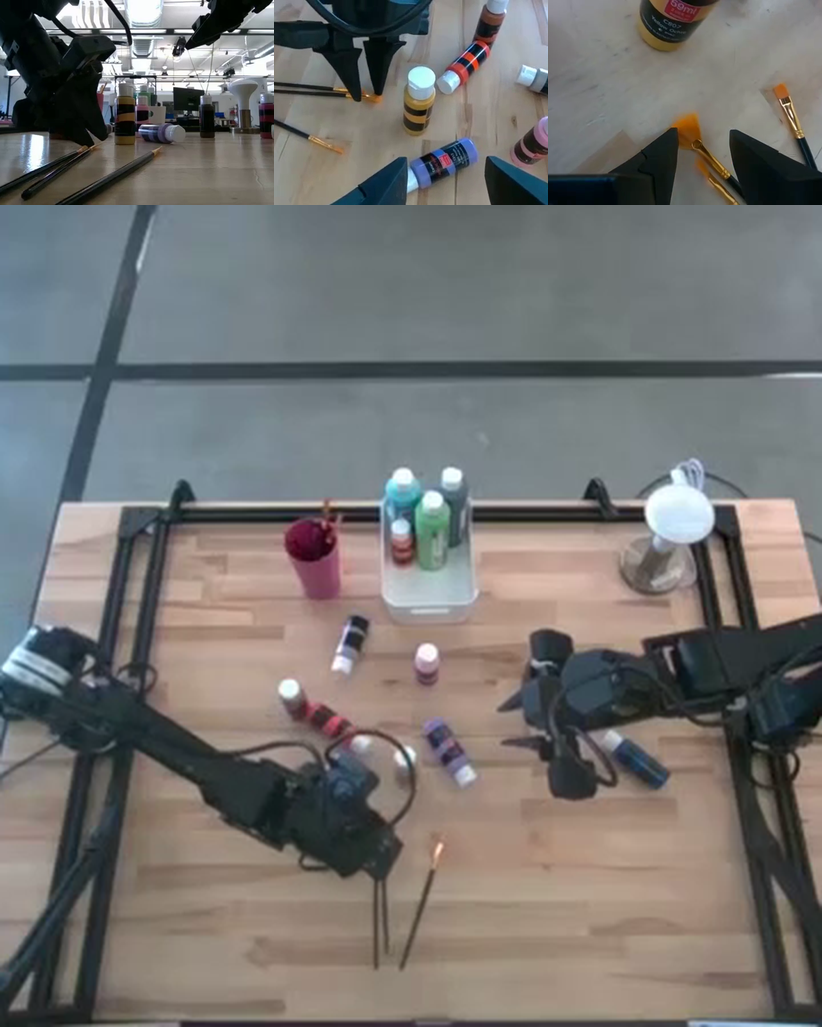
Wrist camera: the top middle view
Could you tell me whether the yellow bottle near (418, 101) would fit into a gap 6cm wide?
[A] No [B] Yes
[B]

